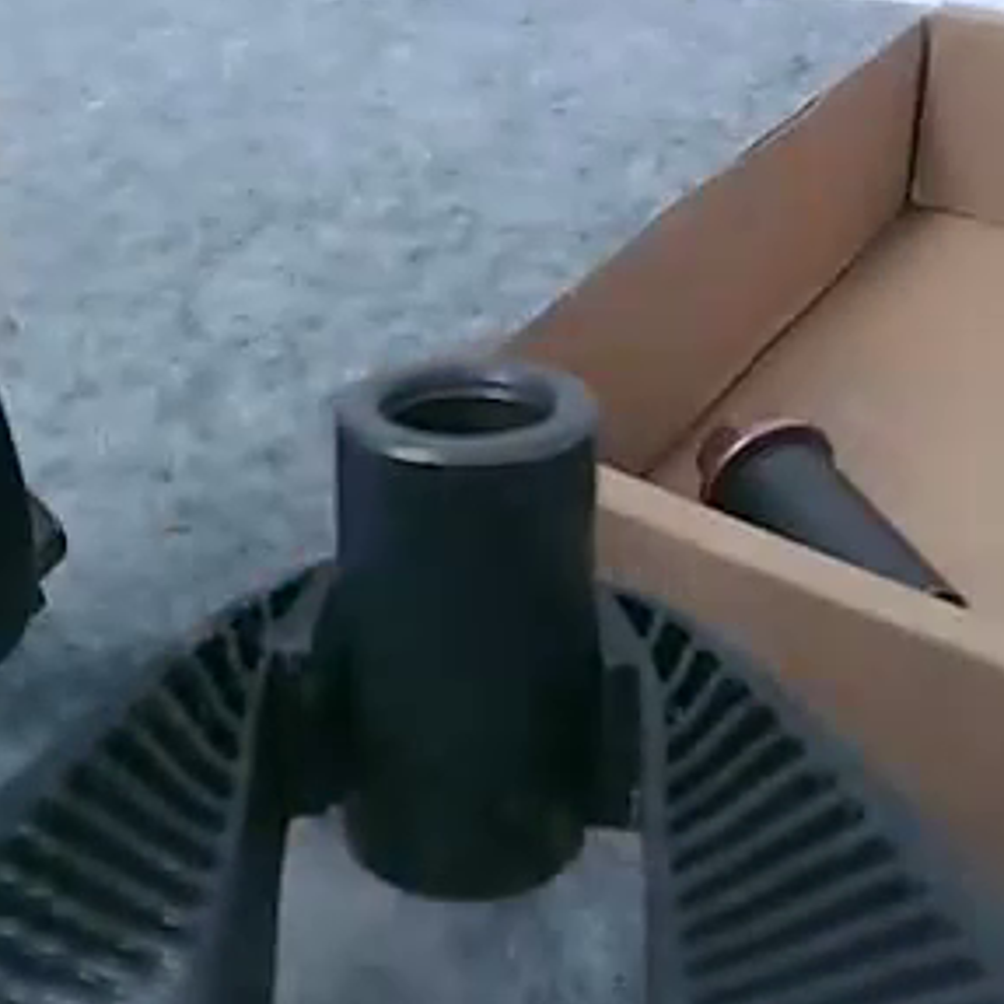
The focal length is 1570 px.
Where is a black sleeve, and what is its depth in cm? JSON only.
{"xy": [463, 589], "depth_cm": 10.7}
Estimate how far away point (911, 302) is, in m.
0.278
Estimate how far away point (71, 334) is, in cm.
29.1
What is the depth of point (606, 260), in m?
0.220
